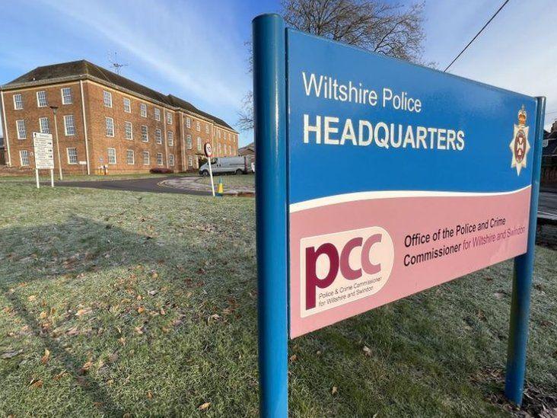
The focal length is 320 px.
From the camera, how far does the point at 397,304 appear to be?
156 inches

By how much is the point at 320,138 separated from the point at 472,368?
9.30 ft

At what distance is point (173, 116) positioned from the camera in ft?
155

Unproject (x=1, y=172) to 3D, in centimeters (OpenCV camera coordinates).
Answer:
(-2902, -384, 3115)

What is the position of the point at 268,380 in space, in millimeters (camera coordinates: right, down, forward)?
(-44, 662, 1245)

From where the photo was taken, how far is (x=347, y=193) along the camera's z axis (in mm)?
1361

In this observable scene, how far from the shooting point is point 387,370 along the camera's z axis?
9.22ft

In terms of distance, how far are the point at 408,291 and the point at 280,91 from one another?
1.26 metres

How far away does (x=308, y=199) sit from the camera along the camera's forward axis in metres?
1.22

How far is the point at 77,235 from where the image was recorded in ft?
20.0

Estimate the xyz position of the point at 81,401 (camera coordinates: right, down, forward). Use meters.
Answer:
(-1.42, 1.39, 2.20)

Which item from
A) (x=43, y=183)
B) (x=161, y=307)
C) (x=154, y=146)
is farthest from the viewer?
(x=154, y=146)

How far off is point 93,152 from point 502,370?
1462 inches

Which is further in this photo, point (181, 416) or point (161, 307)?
point (161, 307)

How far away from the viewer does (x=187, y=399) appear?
2.32 metres

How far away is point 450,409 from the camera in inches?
96.4

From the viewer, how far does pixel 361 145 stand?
140 centimetres

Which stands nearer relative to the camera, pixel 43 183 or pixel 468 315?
pixel 468 315

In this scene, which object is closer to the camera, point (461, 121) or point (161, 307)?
point (461, 121)

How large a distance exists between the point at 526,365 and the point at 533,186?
5.72 feet

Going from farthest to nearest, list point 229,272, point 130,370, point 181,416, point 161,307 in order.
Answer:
point 229,272
point 161,307
point 130,370
point 181,416

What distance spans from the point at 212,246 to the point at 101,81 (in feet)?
116

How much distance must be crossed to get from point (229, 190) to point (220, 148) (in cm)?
5341
